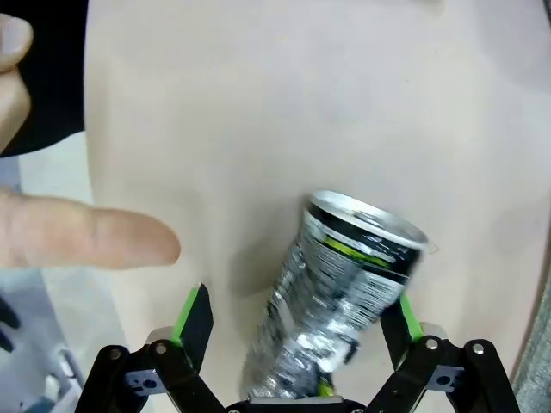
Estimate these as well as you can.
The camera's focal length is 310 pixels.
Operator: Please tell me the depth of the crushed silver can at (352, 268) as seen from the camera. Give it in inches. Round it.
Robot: Around 4 inches.
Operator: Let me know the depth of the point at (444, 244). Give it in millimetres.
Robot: Its depth is about 147 millimetres.
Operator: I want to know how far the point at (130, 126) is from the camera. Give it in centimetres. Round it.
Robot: Its depth is about 14 centimetres.
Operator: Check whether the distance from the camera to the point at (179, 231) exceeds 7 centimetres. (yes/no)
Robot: yes
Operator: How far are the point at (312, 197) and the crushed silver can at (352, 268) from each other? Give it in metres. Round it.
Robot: It comes to 0.04 metres.
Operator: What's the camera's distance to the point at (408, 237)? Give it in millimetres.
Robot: The camera is 111 millimetres from the point at (408, 237).
